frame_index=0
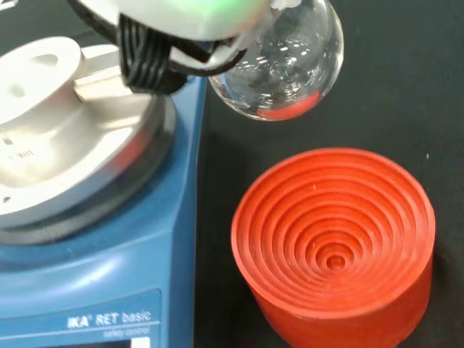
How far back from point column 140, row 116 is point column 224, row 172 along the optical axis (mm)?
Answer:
84 millimetres
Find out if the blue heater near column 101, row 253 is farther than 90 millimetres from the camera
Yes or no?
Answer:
yes
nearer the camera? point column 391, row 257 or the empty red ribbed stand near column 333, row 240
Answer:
point column 391, row 257
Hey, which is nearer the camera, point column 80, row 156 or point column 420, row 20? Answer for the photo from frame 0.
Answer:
point column 80, row 156
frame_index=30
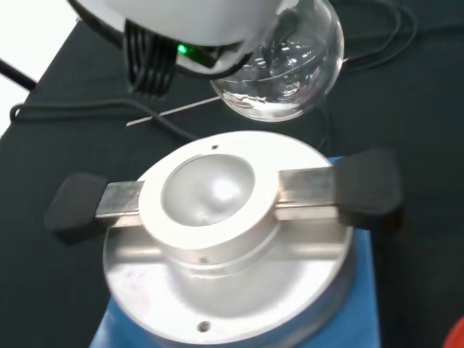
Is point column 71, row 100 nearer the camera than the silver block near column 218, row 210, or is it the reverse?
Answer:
the silver block near column 218, row 210
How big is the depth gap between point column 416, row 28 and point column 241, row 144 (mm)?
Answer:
225 millimetres
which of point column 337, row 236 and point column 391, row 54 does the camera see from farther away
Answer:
point column 391, row 54
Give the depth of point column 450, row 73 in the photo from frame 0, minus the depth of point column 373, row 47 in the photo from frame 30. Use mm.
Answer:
-139 millimetres
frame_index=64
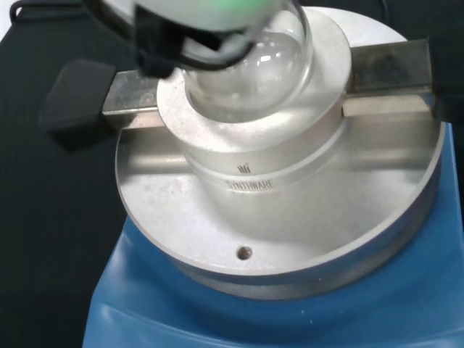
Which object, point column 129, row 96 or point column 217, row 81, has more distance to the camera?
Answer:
point column 129, row 96
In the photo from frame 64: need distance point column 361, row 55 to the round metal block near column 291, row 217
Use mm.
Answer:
67 millimetres
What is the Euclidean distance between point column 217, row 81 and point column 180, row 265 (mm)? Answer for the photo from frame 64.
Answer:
74 millimetres
